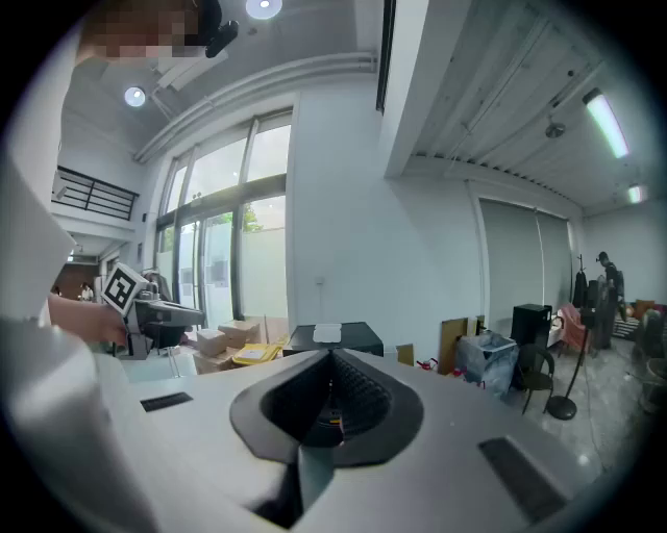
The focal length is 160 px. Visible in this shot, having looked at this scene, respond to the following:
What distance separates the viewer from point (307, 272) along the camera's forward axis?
1.704 m

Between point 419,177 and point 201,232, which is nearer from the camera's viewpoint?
point 419,177

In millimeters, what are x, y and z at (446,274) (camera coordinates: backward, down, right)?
(-1547, 47, 1275)

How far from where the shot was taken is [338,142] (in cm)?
172.2

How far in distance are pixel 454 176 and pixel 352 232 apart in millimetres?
1539

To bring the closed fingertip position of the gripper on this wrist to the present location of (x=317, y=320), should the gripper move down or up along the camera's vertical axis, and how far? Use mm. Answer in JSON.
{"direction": "down", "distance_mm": 496}

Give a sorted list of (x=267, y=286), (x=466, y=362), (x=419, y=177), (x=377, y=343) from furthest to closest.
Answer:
(x=267, y=286)
(x=419, y=177)
(x=466, y=362)
(x=377, y=343)

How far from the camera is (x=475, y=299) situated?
149.1cm

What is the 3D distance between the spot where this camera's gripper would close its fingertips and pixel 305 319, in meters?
1.683

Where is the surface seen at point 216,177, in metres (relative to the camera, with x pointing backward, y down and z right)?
(-2.298, -1.744, -2.193)

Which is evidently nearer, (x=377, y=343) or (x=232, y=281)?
(x=377, y=343)

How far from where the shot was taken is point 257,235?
214.8 cm

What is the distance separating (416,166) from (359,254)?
4.219 ft

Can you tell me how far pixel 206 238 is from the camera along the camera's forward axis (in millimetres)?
2267

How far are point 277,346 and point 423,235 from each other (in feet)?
6.599

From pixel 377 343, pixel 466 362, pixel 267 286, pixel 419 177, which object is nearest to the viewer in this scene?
pixel 377 343

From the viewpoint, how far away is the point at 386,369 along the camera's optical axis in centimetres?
8.2

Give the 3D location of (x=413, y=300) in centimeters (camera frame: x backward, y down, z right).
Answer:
(-157.7, 32.7, 86.4)

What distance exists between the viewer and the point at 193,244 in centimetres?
226.4

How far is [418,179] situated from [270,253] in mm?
2143

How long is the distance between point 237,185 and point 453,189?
10.397 feet

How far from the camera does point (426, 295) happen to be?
1563 mm

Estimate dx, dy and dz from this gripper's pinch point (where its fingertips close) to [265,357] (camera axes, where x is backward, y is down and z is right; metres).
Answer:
(-1.171, 0.755, -0.619)

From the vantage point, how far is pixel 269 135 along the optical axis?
7.248 ft

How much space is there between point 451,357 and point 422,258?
4.059 ft

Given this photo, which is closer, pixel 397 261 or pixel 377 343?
pixel 377 343

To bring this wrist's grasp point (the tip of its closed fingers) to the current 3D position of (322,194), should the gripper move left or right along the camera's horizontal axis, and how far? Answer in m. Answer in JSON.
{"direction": "left", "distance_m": 0.116}
